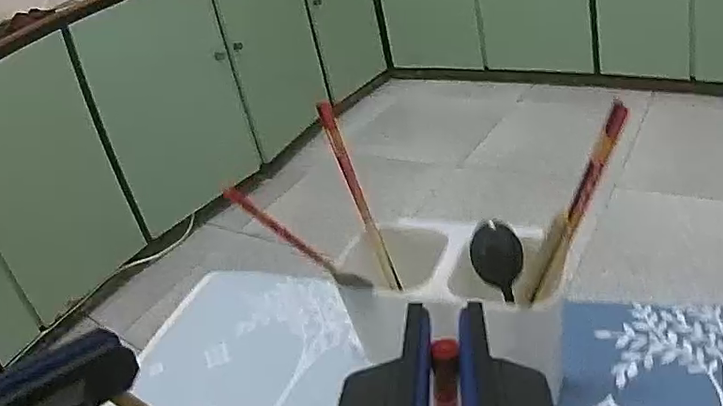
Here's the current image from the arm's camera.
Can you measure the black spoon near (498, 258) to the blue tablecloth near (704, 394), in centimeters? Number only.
19
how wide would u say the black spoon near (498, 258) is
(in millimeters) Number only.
39
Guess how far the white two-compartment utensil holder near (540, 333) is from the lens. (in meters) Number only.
0.34
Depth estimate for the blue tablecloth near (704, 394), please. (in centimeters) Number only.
37
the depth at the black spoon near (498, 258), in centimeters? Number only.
38
